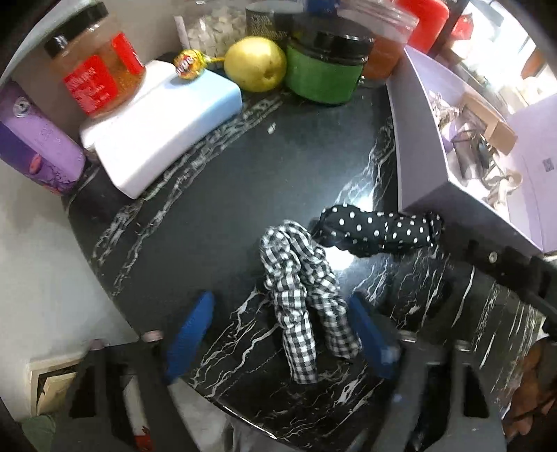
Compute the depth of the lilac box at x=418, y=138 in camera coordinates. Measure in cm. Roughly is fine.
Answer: 13
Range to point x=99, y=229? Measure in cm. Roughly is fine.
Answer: 13
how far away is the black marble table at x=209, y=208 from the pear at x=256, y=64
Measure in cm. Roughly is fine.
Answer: 13
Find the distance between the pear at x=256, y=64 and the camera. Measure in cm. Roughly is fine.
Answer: 14
